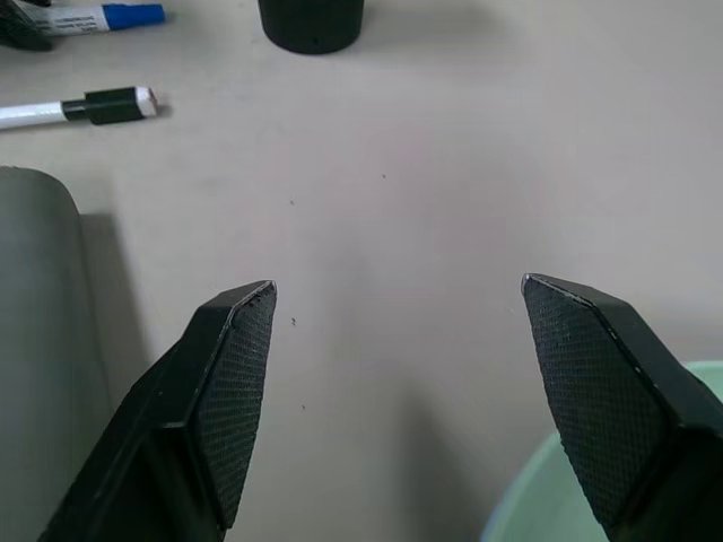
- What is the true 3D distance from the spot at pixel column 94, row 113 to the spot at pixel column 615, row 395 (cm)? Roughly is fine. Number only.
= 20
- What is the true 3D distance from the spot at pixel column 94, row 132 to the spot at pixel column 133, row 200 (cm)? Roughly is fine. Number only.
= 5
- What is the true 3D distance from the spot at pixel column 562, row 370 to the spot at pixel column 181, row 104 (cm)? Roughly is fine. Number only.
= 20
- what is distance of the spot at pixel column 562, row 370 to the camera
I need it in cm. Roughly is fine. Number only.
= 8
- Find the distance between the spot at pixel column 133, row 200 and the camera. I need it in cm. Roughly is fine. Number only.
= 18
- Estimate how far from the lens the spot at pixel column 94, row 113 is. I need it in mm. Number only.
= 180
